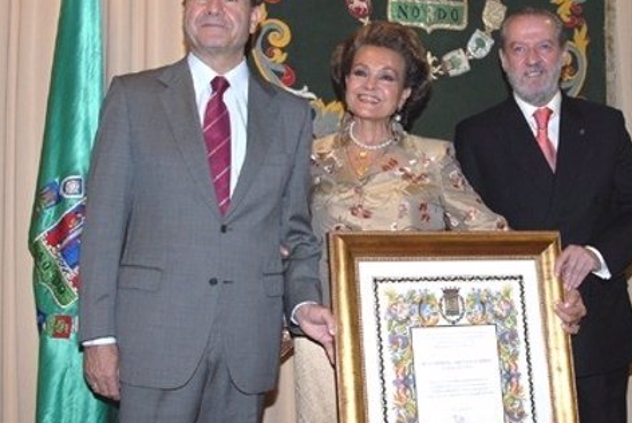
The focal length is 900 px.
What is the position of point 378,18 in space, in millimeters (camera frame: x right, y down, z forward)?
(253, -786, 3651)

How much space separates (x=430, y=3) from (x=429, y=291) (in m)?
1.74

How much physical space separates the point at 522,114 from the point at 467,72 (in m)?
0.79

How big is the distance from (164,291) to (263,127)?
0.54m

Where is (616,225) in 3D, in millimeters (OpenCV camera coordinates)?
(979, 46, 2901)

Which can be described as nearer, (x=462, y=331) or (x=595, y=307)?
(x=462, y=331)

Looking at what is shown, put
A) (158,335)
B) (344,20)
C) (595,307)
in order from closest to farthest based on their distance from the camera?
(158,335), (595,307), (344,20)

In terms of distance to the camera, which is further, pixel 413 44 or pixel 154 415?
pixel 413 44

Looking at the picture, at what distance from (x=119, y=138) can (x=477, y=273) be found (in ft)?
3.32

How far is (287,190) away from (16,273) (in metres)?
1.25

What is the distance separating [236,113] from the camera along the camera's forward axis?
2.56 metres

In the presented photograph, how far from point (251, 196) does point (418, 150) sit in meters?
0.67

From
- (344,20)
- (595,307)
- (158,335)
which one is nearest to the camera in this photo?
(158,335)

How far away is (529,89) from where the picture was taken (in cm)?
296

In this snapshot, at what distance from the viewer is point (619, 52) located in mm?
3993

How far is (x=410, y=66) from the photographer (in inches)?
112

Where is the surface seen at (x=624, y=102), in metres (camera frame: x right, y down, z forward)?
(1.38, -0.49, 3.99)

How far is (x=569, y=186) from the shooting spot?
2.88 meters

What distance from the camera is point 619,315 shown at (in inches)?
114

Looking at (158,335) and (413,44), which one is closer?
(158,335)

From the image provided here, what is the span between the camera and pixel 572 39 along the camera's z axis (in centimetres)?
388

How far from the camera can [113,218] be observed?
2.35 m

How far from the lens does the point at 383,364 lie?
2.25 m
